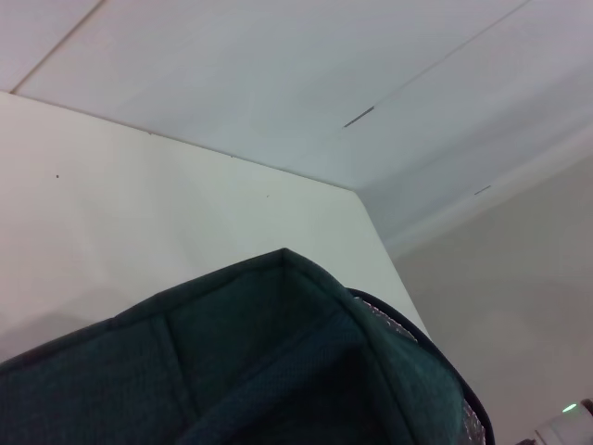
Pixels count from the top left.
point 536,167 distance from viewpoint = 1.204m
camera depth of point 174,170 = 0.534m
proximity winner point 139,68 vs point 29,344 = Point 29,344
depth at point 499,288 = 1.382m
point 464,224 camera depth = 1.407m
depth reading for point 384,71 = 0.595m
